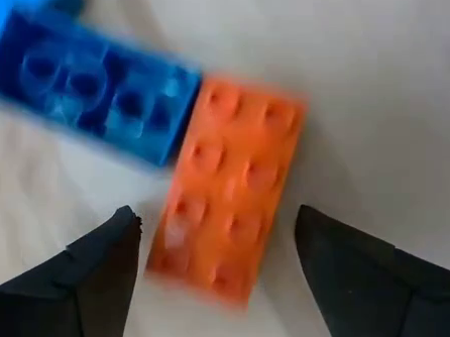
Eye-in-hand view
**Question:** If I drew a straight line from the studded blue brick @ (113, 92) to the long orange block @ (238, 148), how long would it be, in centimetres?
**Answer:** ~4.1 cm

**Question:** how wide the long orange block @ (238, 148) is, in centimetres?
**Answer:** ~3.0 cm

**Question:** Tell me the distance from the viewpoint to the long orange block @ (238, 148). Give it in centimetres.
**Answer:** ~9.2 cm

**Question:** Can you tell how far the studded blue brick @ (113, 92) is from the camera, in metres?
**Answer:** ~0.098 m

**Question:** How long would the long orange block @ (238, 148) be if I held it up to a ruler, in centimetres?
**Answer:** ~5.9 cm

